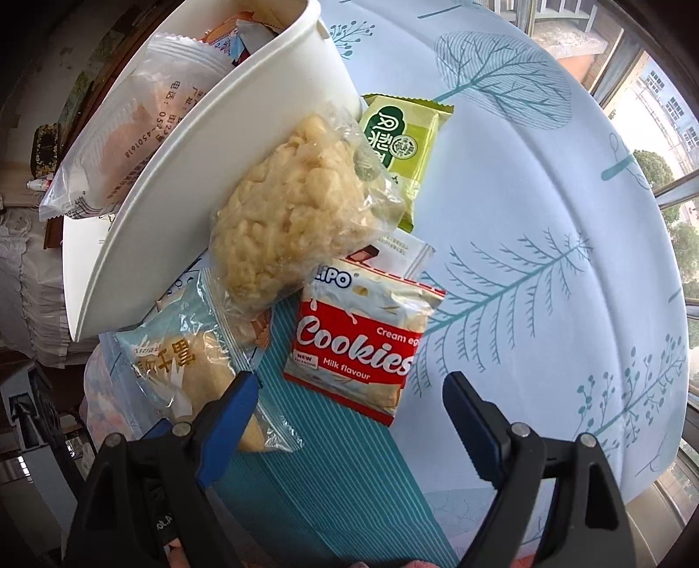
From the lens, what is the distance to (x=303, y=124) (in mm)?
97

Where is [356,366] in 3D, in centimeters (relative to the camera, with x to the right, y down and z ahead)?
(0.3, 3.2, 12.7)

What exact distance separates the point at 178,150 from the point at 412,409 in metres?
0.166

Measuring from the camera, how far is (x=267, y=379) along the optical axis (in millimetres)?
168

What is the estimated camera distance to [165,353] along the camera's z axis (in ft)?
0.465

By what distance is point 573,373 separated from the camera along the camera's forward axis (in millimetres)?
104

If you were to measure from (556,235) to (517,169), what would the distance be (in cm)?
4.0

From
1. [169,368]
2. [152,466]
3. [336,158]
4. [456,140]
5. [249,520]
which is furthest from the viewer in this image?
[249,520]

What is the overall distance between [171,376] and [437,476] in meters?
0.184

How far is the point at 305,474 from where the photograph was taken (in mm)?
166

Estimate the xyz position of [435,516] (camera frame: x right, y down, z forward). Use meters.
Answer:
(0.060, 0.151, 0.135)

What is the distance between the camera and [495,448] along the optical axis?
0.063 metres

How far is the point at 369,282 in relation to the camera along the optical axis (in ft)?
0.377

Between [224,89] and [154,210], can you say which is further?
[154,210]

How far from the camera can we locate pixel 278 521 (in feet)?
0.609

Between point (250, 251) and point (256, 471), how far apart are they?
0.185 metres

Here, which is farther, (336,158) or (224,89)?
(336,158)
